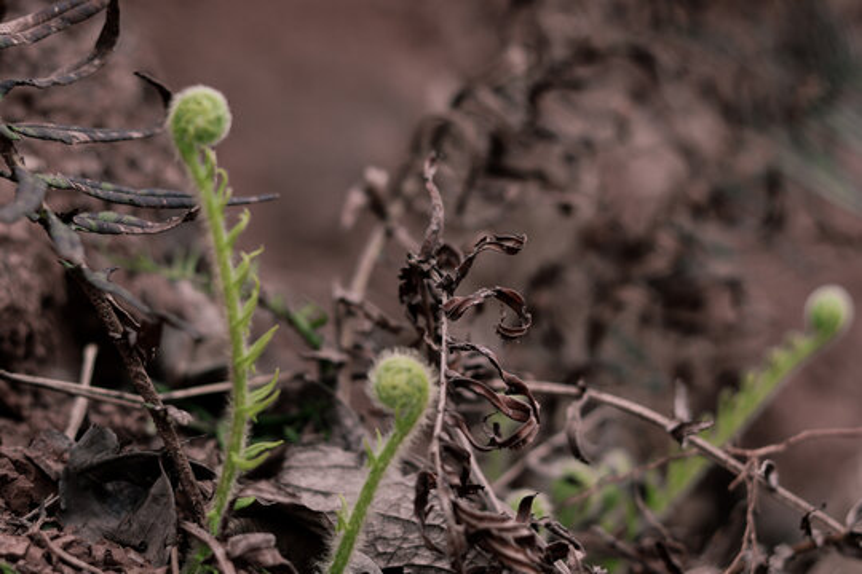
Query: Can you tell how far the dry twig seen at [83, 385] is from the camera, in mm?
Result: Somewhere near 349 mm.
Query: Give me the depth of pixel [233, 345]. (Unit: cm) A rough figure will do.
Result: The camera is 27 cm from pixel [233, 345].
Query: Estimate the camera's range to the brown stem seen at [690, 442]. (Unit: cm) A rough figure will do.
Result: Depth: 36 cm.
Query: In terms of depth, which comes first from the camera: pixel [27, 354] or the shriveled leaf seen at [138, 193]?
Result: Going with the shriveled leaf seen at [138, 193].
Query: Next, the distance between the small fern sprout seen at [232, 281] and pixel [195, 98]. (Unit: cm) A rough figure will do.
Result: My estimate is 4 cm.
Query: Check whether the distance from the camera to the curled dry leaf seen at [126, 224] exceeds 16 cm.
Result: Yes
